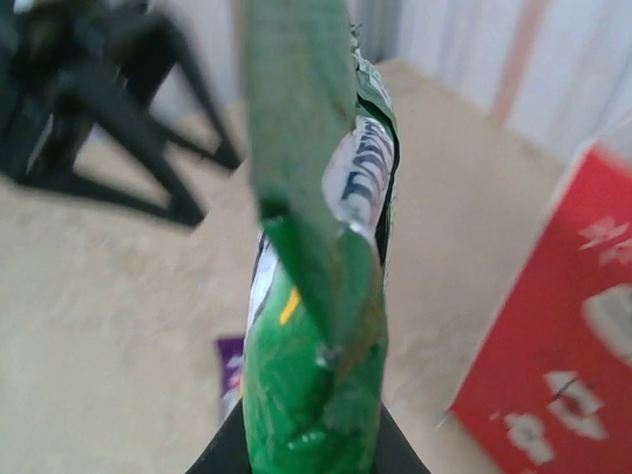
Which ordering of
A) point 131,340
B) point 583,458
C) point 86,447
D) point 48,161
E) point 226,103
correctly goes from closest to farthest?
point 48,161, point 583,458, point 86,447, point 131,340, point 226,103

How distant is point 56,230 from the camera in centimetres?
53.3

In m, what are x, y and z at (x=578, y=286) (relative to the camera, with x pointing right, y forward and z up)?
(0.122, 0.216, -0.023)

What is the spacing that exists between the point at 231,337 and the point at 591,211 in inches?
11.77

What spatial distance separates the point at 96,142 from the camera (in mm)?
662

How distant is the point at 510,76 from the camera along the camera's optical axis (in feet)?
2.11

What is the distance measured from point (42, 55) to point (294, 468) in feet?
0.58

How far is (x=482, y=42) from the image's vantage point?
0.67 meters

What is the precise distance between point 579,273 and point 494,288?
0.865ft

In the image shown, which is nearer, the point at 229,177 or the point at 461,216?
the point at 461,216

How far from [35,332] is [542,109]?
2.136ft

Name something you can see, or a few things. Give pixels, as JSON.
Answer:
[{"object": "green-white packet", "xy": [314, 361]}]

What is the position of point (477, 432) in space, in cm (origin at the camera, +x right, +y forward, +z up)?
(12.3, 35.0, -14.8)

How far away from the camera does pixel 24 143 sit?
0.17m

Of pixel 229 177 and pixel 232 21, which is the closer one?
pixel 229 177

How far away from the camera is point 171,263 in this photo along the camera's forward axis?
49.5 cm

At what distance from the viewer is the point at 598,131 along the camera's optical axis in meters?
0.56

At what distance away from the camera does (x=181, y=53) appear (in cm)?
23.3
